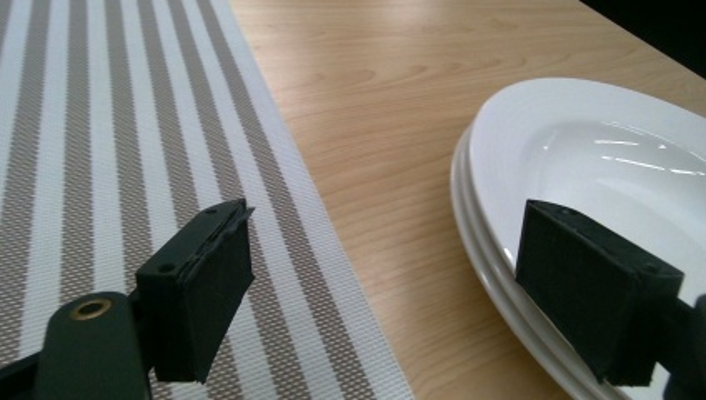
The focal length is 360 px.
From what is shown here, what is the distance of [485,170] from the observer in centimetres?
15.7

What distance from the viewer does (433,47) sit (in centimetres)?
32.9

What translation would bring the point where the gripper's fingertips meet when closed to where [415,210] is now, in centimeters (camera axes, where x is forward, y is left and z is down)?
(8.9, -2.5, -0.2)

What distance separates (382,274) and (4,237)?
0.164m

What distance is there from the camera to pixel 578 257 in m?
0.077

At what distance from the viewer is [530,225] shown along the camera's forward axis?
0.306 ft

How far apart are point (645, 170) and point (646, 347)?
200 mm

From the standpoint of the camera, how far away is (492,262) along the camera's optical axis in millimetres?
136

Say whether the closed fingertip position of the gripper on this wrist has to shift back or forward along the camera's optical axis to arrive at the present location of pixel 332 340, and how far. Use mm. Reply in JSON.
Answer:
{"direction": "forward", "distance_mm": 36}

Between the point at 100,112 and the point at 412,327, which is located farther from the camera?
the point at 100,112

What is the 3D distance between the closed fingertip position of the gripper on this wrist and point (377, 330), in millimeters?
64

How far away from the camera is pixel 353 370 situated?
144mm

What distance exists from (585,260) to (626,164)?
0.623 ft

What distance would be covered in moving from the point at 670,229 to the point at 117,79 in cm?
34.6

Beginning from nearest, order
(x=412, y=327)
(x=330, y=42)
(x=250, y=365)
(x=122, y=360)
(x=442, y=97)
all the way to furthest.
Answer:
1. (x=122, y=360)
2. (x=250, y=365)
3. (x=412, y=327)
4. (x=442, y=97)
5. (x=330, y=42)

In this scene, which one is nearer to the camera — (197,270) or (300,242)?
(197,270)

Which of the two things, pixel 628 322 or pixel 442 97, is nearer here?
pixel 628 322

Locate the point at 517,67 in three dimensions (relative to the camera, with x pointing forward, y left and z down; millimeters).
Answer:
(335, -153, -124)

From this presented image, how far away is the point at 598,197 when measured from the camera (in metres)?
0.210

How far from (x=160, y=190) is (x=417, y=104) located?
18.1cm

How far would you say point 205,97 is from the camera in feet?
0.757

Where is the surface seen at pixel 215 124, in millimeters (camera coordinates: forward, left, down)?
(217, 83, -46)

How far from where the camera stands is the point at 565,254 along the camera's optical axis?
0.081 meters

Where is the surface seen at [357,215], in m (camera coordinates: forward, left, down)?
(0.193, -0.002, 0.008)

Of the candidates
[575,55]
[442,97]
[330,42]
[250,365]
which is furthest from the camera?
[575,55]

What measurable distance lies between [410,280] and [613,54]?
15.68 inches

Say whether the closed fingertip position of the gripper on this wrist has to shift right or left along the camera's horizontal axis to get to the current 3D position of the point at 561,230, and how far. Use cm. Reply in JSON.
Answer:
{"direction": "right", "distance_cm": 3.8}
